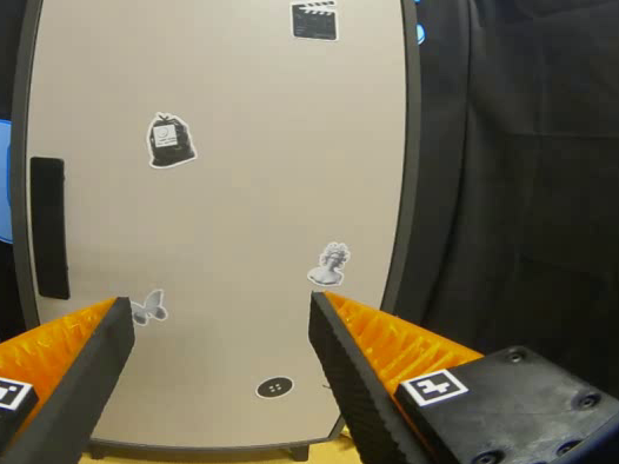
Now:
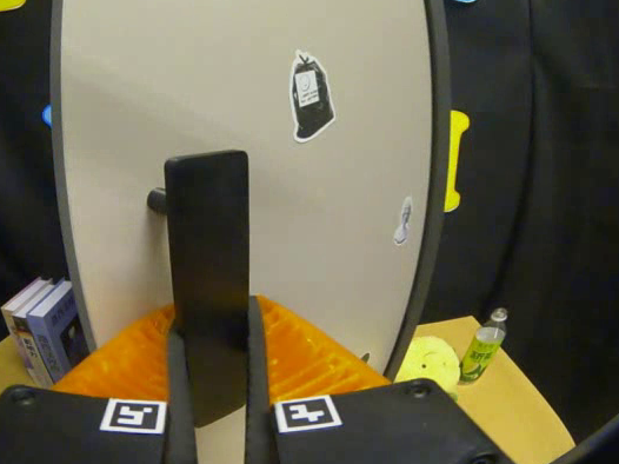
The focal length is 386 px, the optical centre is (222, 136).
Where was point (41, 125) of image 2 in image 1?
out of view
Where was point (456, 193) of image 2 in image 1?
hidden
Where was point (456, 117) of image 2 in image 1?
hidden
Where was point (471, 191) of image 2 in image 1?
hidden
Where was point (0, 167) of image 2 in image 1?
out of view
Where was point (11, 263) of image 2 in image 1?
out of view
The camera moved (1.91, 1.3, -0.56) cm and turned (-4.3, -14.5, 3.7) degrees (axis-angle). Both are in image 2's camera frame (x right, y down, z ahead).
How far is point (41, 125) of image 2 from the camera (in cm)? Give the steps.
Match in image 1: out of view, so can't triangulate
Depth ≈ 78.8 cm
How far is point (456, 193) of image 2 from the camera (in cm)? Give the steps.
Match in image 1: hidden, so can't triangulate
Depth ≈ 89.2 cm
